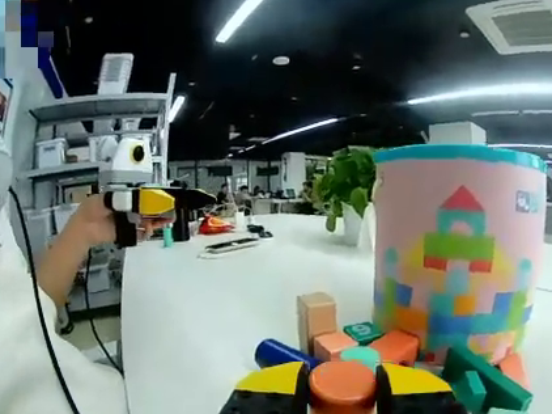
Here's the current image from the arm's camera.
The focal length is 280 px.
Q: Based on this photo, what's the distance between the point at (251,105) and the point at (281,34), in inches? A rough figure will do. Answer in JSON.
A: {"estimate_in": 92}
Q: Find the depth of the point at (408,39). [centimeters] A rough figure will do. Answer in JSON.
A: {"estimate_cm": 244}
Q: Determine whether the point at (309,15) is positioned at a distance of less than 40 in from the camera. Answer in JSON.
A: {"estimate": false}
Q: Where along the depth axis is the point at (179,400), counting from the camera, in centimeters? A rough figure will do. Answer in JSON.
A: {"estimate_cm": 18}
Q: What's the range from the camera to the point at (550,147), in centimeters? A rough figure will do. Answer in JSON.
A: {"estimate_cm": 354}
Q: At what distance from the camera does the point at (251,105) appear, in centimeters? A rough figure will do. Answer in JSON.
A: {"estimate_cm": 505}
